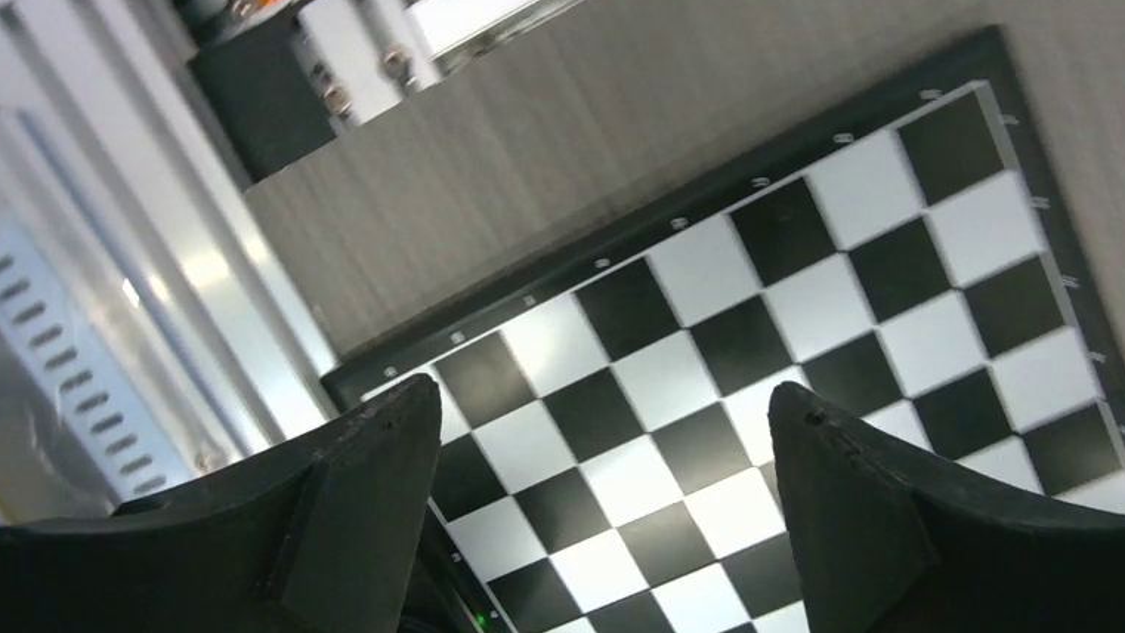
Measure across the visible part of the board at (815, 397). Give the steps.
True span ~ 27.2 cm
Edge pixels: (454, 571), (1086, 268)
Span in the image = sqrt((1086 - 454)**2 + (571 - 268)**2) = 701 px
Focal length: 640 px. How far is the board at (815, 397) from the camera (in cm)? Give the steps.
Distance from the camera = focal length * true span / span in the image = 640 * 27.2 / 701 = 24.8 cm
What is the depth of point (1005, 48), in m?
0.212
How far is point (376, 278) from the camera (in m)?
0.259
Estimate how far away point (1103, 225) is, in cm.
23.7
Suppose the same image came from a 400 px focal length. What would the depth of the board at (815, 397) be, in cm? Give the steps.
Distance from the camera = focal length * true span / span in the image = 400 * 27.2 / 701 = 15.5 cm
